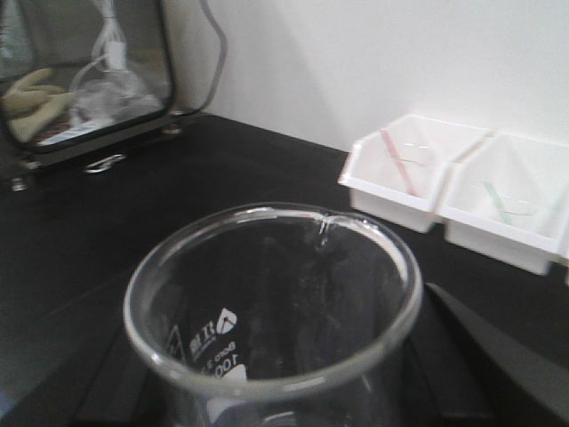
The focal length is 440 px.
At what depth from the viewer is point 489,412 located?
0.236 feet

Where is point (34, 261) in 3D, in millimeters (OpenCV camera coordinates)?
(-368, 94, 654)

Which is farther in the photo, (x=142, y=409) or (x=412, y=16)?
(x=412, y=16)

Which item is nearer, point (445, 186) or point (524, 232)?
point (524, 232)

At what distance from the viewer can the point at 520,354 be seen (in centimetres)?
7.8

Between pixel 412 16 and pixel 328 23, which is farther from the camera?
pixel 328 23

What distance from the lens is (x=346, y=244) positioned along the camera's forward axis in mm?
120

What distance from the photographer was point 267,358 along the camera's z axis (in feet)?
0.433

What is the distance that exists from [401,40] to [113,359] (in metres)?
0.827

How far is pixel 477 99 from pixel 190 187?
1.776 feet

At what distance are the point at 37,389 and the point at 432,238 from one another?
2.107 feet

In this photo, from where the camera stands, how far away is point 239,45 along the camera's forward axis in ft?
3.555

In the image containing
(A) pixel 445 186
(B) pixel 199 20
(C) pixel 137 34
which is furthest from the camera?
(B) pixel 199 20

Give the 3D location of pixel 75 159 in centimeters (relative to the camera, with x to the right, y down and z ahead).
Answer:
(-44.9, -8.4, 95.3)

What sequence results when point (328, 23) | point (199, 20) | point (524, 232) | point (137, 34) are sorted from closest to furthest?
point (524, 232) < point (328, 23) < point (137, 34) < point (199, 20)

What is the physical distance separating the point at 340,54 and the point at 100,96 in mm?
522

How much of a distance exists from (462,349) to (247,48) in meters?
1.068

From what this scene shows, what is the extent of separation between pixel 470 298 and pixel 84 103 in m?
0.829

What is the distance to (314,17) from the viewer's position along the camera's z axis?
0.912 m

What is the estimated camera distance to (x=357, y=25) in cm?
85.3

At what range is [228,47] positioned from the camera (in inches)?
43.53

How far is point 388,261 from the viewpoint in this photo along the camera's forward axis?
107 mm

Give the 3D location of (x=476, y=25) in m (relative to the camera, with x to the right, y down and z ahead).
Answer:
(0.311, -0.278, 0.710)
